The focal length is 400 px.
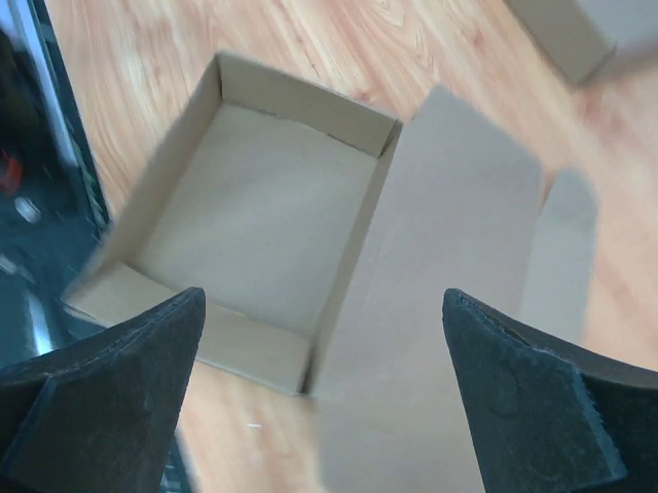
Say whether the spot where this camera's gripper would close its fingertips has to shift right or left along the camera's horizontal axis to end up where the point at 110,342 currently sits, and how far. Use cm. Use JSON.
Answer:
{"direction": "left", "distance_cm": 4.3}

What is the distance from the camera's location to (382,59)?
1.527 feet

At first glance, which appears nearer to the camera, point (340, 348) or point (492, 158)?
point (340, 348)

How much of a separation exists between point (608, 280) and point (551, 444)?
1.360 ft

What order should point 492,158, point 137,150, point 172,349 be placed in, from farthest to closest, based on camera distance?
point 492,158 → point 137,150 → point 172,349

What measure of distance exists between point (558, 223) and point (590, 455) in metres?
0.416

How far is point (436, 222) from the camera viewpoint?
1.215 feet

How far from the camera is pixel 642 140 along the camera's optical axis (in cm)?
47.0

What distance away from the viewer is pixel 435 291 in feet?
1.160

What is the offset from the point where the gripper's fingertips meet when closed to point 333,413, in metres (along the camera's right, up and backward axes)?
(0.012, -0.105, -0.144)

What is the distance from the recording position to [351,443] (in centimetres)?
29.6

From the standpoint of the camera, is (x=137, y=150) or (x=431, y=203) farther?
(x=137, y=150)

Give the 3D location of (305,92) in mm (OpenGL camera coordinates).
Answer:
(-19, 143, -377)

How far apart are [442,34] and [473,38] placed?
40mm

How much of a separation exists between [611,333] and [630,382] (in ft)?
1.348

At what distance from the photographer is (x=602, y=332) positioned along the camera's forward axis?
393mm

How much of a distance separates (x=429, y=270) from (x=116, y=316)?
10.03 inches

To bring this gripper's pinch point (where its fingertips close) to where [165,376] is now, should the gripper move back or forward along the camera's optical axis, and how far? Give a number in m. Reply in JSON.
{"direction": "back", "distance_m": 0.036}

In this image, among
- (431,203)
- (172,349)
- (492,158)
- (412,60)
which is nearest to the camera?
(172,349)

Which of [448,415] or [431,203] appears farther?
[431,203]

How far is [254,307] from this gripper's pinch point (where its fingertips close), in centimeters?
22.5

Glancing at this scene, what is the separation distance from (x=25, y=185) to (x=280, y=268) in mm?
249

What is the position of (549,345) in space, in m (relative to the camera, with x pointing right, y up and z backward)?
(0.051, -0.023, -0.091)

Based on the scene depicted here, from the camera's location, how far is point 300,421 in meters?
0.339

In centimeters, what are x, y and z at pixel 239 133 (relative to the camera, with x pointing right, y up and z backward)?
(-9.1, 11.6, -41.5)

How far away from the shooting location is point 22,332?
0.333 meters

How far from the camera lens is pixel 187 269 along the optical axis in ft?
1.204
